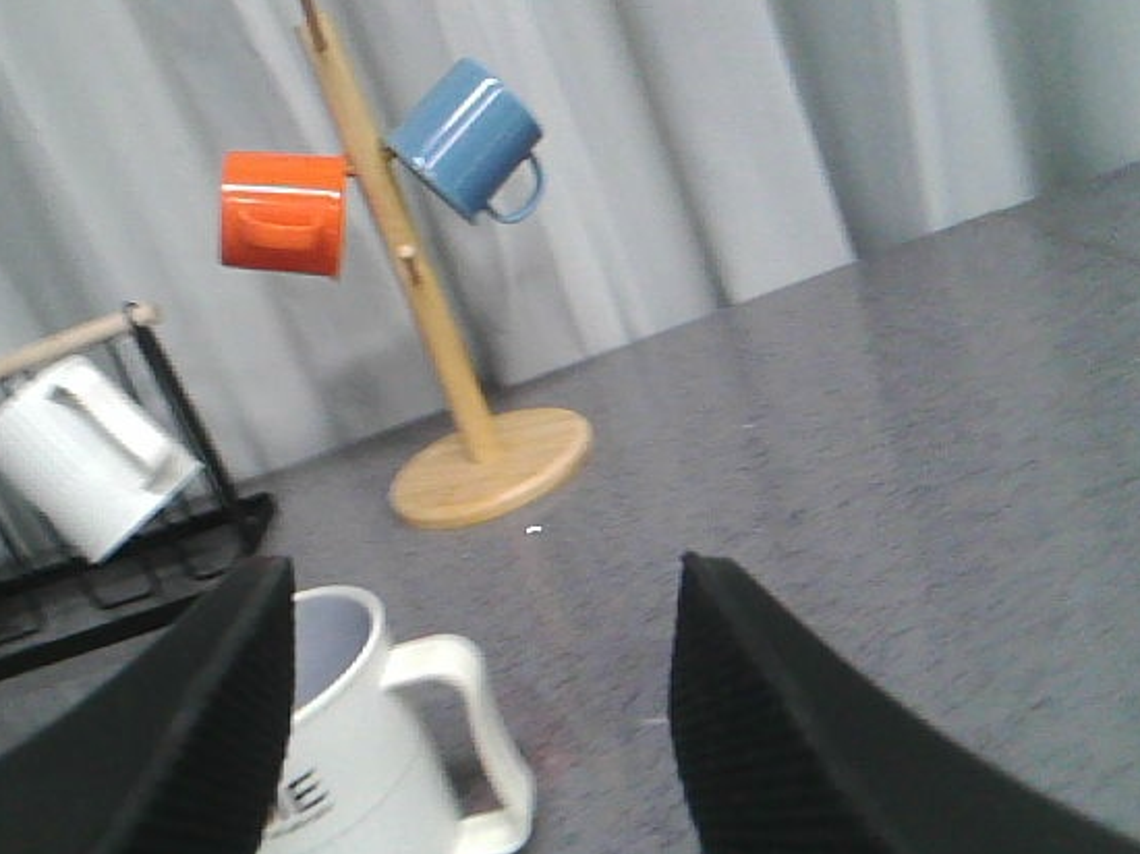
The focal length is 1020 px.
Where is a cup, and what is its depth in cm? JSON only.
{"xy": [467, 137], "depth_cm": 57.0}
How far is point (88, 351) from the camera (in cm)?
66.0
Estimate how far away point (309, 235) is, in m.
0.575
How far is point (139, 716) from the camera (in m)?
0.079
